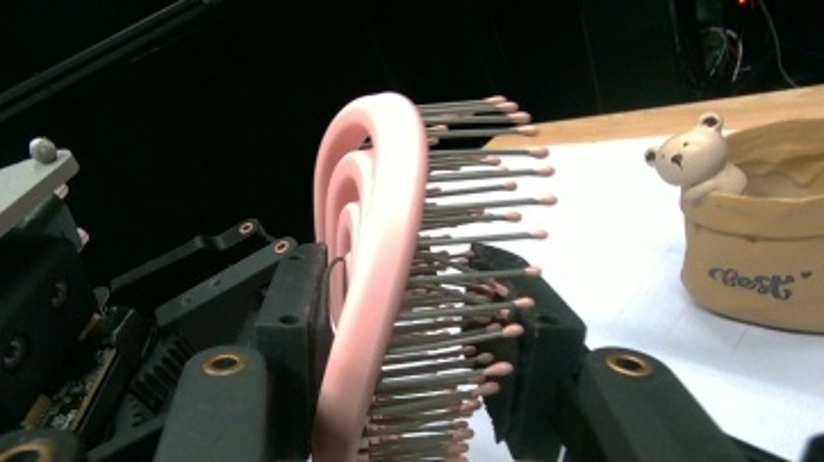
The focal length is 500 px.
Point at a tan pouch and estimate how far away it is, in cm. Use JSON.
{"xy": [763, 235], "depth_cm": 20.7}
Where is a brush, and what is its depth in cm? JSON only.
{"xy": [410, 187], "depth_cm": 7.4}
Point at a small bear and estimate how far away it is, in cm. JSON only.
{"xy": [693, 165], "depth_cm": 21.3}
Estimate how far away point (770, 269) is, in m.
0.21
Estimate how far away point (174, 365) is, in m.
0.15
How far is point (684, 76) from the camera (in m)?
1.50
